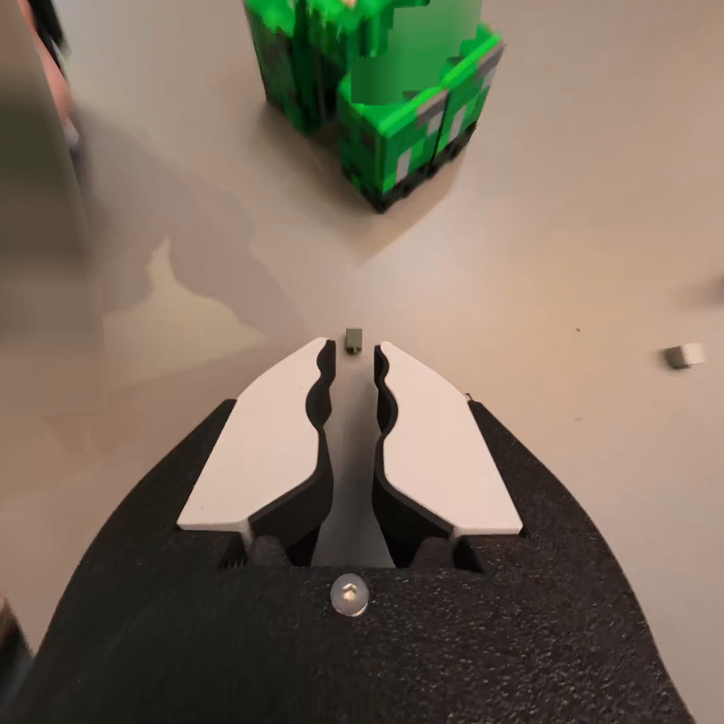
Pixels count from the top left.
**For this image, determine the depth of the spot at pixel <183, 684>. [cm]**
The camera is 3.9 cm from the spot at pixel <183, 684>.

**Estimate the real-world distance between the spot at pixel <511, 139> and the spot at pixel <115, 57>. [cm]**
Around 23.4 cm, point to point.

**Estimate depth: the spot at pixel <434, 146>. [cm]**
Estimated at 16.2 cm.

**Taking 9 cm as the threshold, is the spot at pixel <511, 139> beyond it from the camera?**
Yes

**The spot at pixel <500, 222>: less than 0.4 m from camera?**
Yes

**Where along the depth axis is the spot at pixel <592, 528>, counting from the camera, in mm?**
The camera is 63 mm from the spot at pixel <592, 528>.

